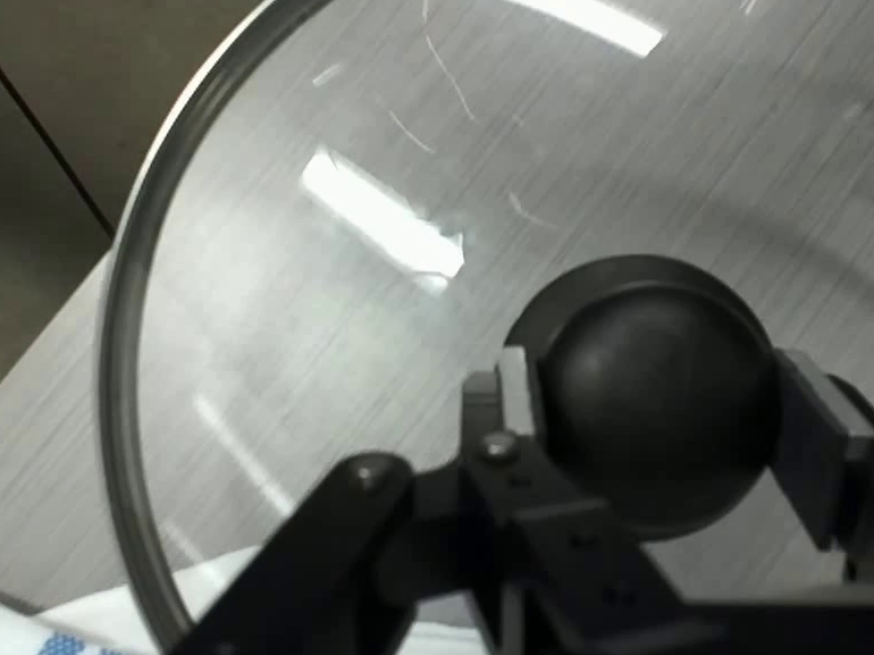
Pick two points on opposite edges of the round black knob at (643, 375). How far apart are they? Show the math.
True size ~ 5.4 cm
Edges: (551, 283), (751, 484)
Size in the image = sqrt((751 - 551)**2 + (484 - 283)**2) = 284 px
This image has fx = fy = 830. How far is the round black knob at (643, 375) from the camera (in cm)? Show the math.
Depth = focal length * true size / size in the image = 830 * 5.4 / 284 = 15.8 cm
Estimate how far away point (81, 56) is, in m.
1.090
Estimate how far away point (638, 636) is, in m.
0.082
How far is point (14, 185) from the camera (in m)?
1.069
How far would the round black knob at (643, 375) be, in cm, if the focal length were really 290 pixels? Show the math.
Depth = focal length * true size / size in the image = 290 * 5.4 / 284 = 5.5 cm
